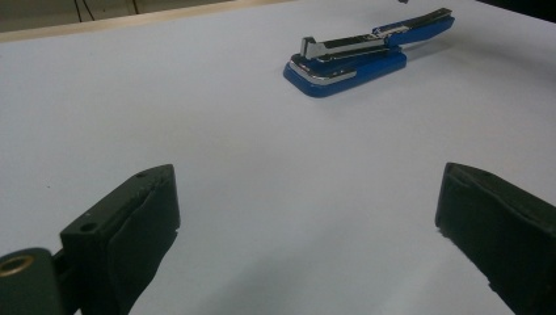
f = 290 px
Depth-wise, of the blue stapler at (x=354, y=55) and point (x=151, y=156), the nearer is point (x=151, y=156).
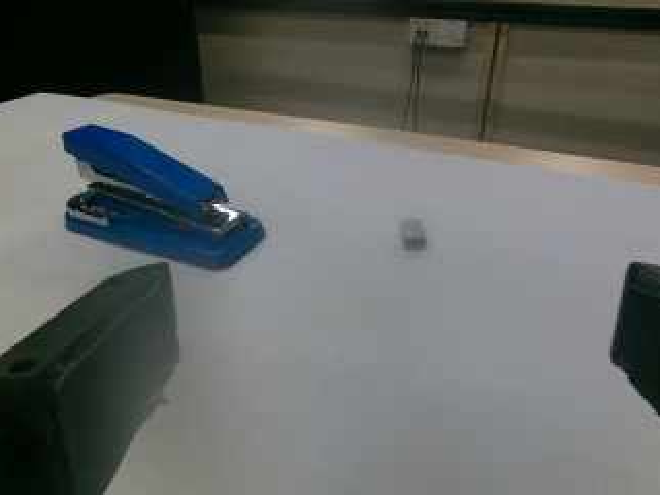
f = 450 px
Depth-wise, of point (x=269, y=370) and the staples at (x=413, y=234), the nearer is point (x=269, y=370).
